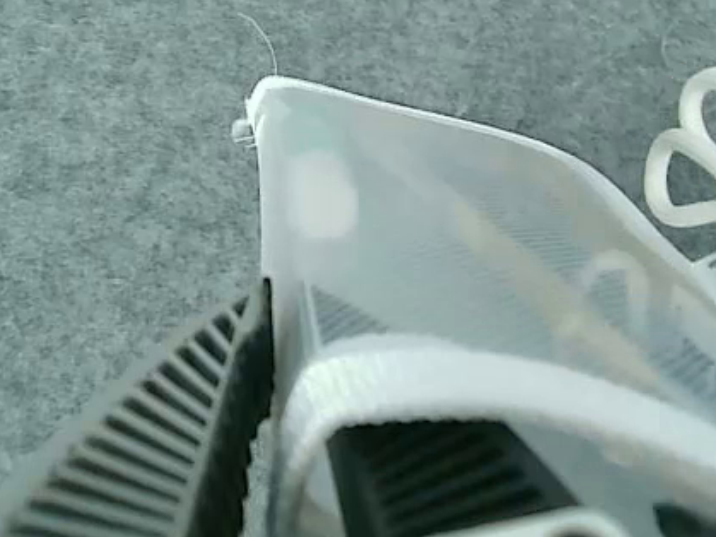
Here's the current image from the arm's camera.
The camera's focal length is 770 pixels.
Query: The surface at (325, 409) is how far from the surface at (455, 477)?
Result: 1.8 cm.
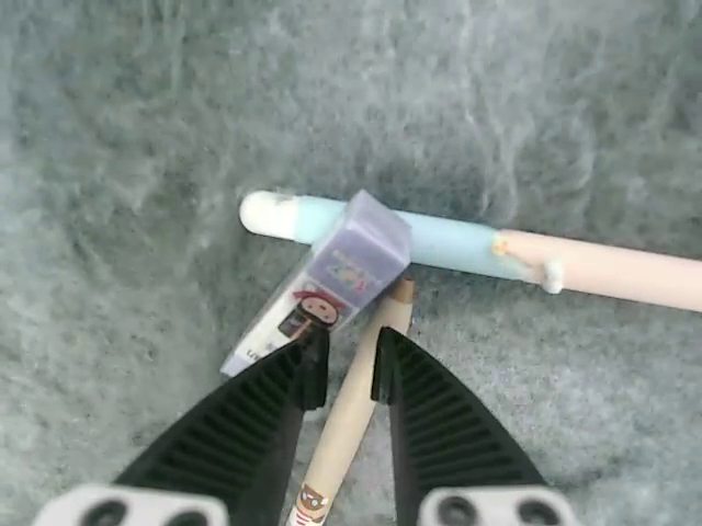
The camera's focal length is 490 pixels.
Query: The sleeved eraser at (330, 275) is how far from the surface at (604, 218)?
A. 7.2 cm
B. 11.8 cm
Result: A
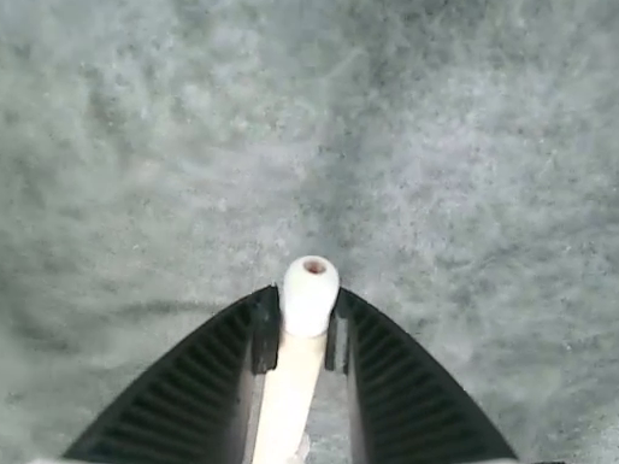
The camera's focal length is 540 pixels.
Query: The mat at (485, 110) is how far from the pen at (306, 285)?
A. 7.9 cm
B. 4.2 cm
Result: A
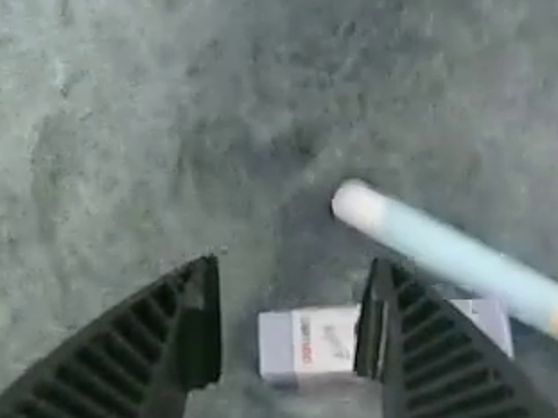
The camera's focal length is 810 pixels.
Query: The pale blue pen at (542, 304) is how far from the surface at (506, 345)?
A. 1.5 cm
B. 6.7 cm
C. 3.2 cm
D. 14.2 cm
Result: A
